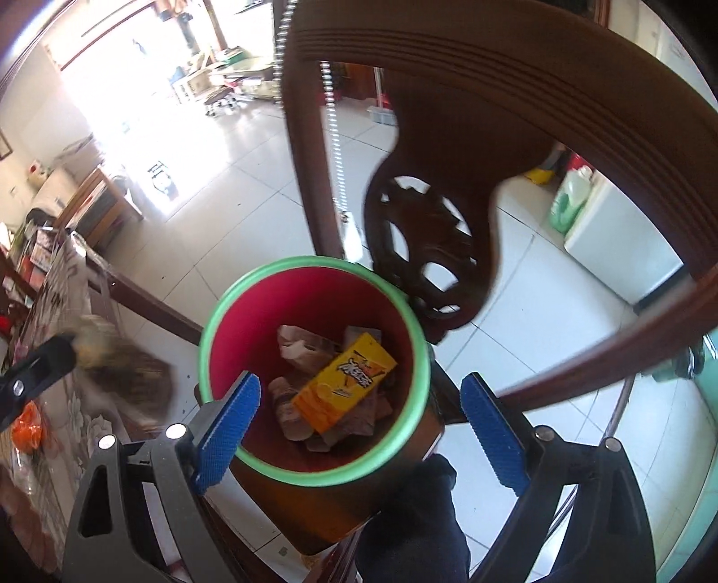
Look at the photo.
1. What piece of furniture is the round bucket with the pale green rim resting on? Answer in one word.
Chair
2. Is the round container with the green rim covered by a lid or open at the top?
The container is open at the top, with no lid on it.
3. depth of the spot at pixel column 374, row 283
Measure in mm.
about 304 millimetres
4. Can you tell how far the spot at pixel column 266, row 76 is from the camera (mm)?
about 1724 millimetres
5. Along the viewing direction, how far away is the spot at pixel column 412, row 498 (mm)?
about 356 millimetres
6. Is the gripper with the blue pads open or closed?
It is open
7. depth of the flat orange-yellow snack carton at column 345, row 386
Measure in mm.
about 334 millimetres
